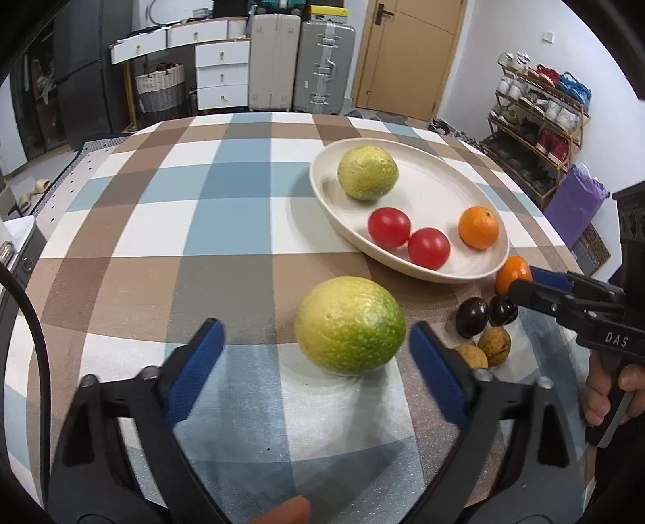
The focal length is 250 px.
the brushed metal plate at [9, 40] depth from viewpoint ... no brushed metal plate in this image
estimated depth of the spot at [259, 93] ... 1.57 meters
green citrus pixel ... [350, 324]
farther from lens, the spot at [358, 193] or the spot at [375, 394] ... the spot at [358, 193]
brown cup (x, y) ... brown cup not found
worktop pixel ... [226, 226]
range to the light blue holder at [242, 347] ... no light blue holder visible
